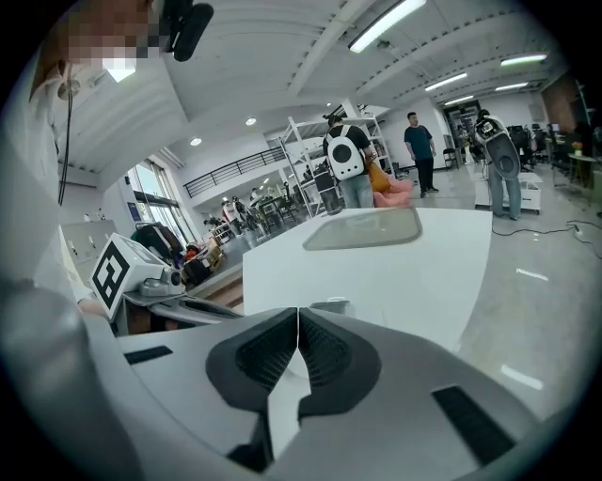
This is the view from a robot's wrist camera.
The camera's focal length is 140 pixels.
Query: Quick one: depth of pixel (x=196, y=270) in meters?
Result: The distance between the lens and pixel (x=196, y=270) is 2.13m.
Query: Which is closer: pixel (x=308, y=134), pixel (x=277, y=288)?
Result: Out of pixel (x=308, y=134) and pixel (x=277, y=288), closest to the camera is pixel (x=277, y=288).
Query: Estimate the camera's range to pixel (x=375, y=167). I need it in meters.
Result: The scene depth at pixel (x=375, y=167) is 1.85m.
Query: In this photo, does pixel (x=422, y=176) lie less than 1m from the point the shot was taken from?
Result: No
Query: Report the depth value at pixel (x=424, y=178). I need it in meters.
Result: Seen from the camera, pixel (x=424, y=178) lies at a depth of 2.29m.
